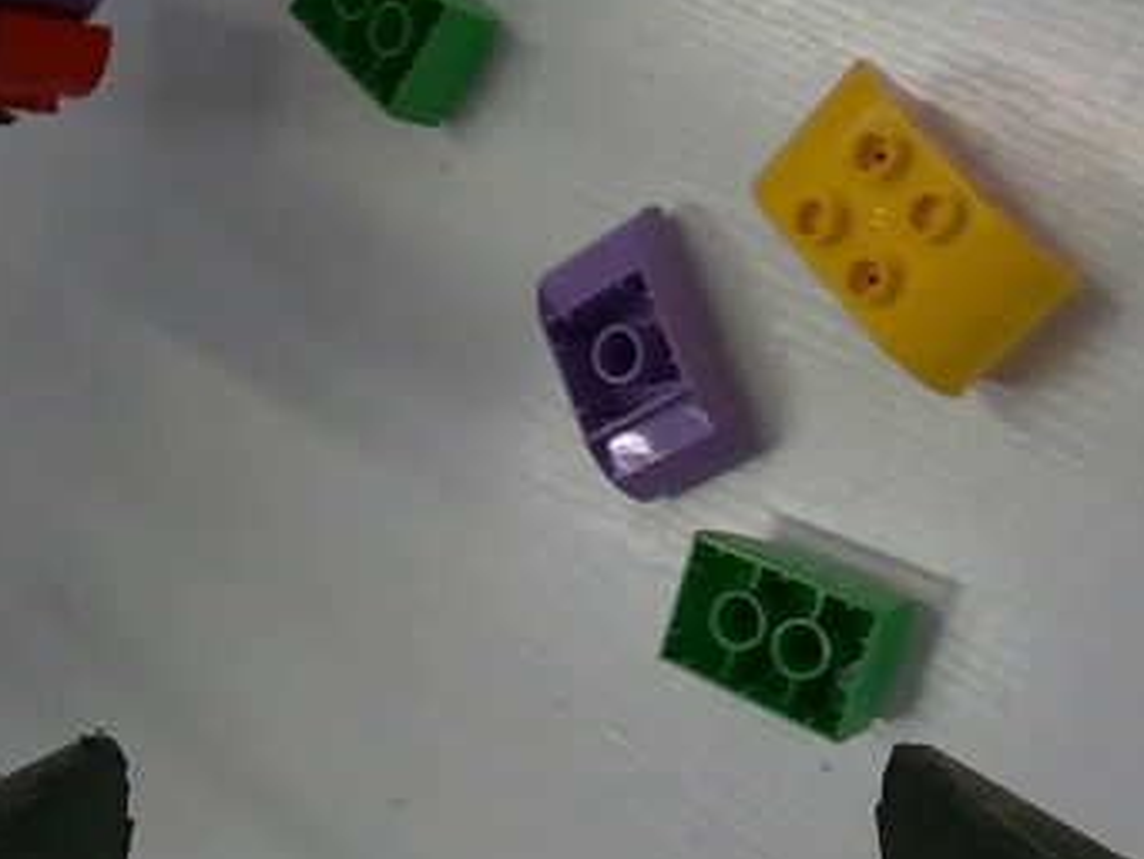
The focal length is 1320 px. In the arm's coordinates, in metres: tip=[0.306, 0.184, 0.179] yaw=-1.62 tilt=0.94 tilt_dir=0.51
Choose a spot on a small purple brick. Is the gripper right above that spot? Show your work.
Small purple brick: at (635, 343)
Going straight down, the gripper lands at: (980, 613)
Gap right in the picture ≈ -0.074 m
Gap up in the picture ≈ 0.058 m
Picture right, in the arm's axes = (cos(yaw), sin(yaw)) = (cos(-1.62), sin(-1.62)) = (-0.049, -0.999)
Picture up, in the arm's axes = (-sin(yaw), cos(yaw)) = (0.999, -0.049)
Move = gap right × picture right + gap up × picture up = -0.074 × (-0.049, -0.999) + 0.058 × (0.999, -0.049) = (0.062, 0.071) m
Goal = tip + move = (0.306, 0.184) + (0.062, 0.071) = (0.368, 0.255) m
Length of the move = √(0.062² + 0.071²) = 0.094 m
Lined up (within 0.02 m)? 0.094 ≥ 0.02, so no
